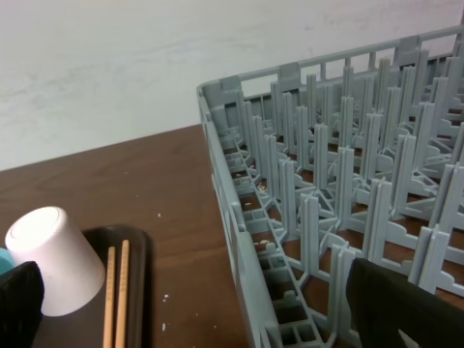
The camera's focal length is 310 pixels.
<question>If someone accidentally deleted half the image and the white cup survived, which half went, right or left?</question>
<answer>Right.</answer>
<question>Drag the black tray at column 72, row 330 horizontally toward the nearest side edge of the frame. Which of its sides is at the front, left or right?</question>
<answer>Left.</answer>
